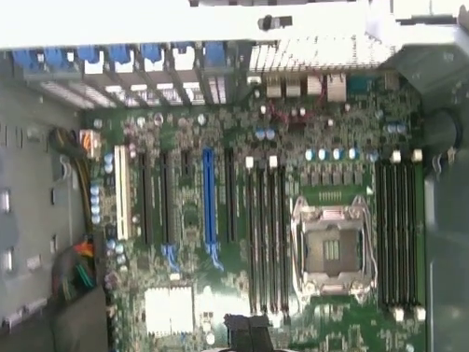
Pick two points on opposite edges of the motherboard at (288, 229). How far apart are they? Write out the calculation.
Physical span: about 30.9 cm
Endpoints: (102, 237), (422, 225)
Span in pixels = sqrt((422 - 102)^2 + (237 - 225)^2) = 320 px
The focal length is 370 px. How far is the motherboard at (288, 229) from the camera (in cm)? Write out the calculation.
Depth = focal length * physical span / span in pixels = 370 * 30.9 / 320 = 35.7 cm
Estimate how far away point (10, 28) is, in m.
0.20
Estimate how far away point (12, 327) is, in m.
0.23
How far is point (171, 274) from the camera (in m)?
0.36
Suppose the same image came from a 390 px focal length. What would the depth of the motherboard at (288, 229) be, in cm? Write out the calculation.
Depth = focal length * physical span / span in pixels = 390 * 30.9 / 320 = 37.7 cm
